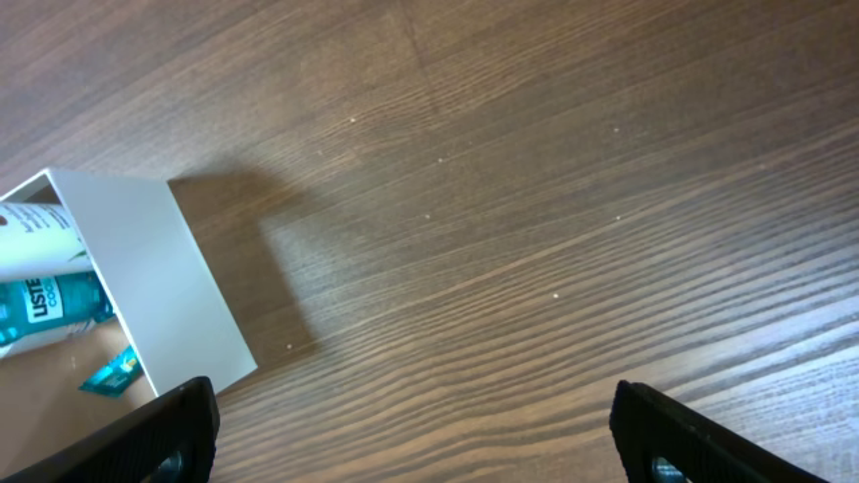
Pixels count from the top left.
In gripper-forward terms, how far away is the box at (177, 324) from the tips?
189 mm
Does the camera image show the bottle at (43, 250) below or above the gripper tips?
above
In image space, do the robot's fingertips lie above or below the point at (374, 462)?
above
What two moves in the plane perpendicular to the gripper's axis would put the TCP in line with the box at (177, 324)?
left 182 mm; down 115 mm
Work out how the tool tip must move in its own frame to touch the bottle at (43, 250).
left 243 mm; down 48 mm; forward 172 mm
